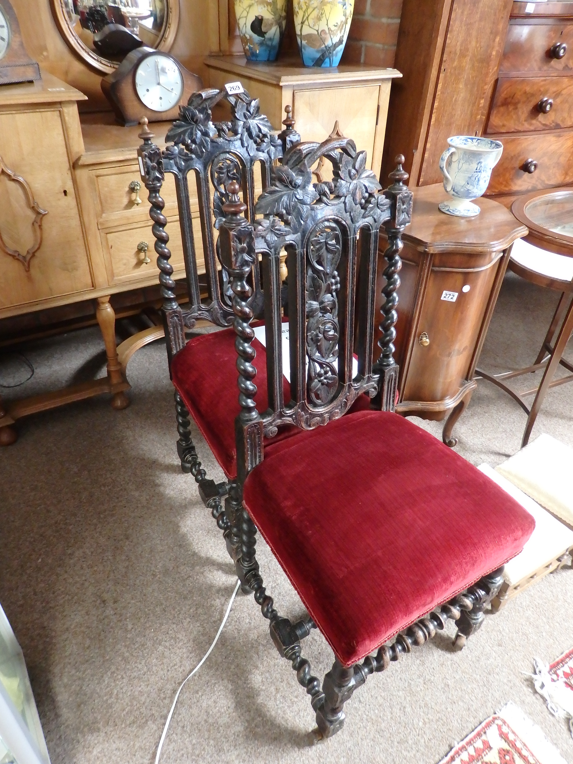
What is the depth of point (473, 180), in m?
1.44
